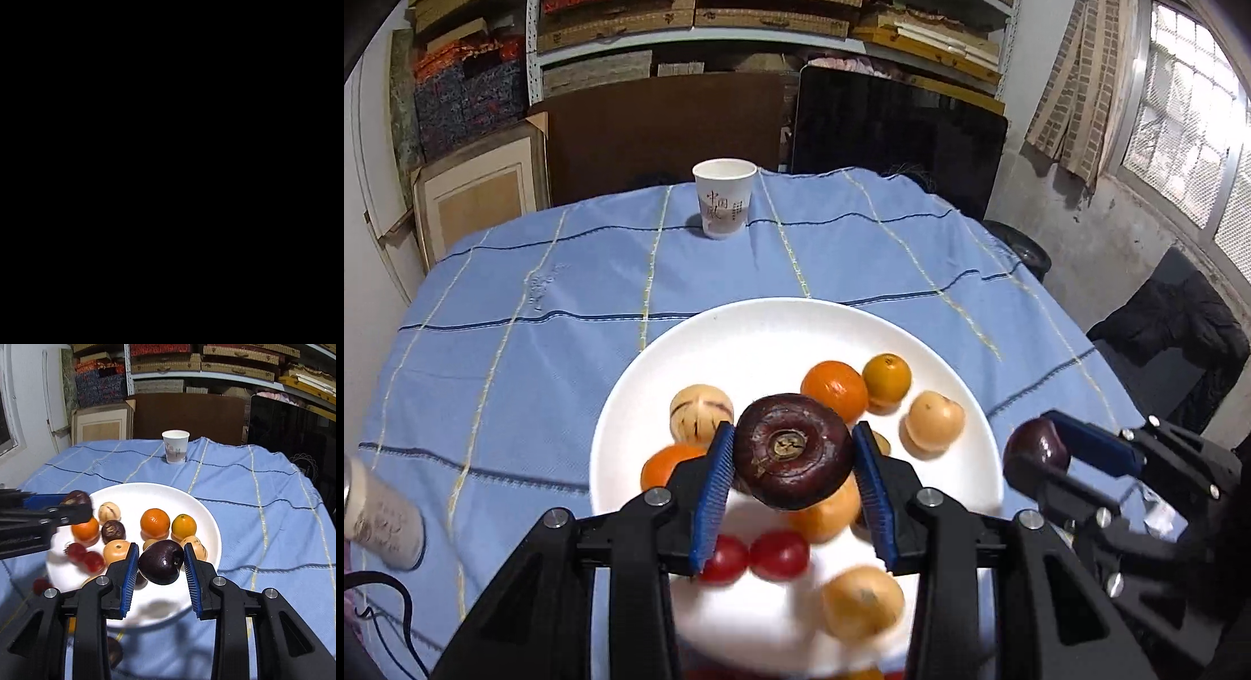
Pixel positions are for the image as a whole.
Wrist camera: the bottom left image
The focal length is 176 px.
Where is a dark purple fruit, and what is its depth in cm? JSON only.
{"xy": [162, 562], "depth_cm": 11.0}
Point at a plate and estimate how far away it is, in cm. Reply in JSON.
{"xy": [160, 492], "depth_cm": 32.9}
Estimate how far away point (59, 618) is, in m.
0.05
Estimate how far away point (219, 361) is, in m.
0.88
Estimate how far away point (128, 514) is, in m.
0.31
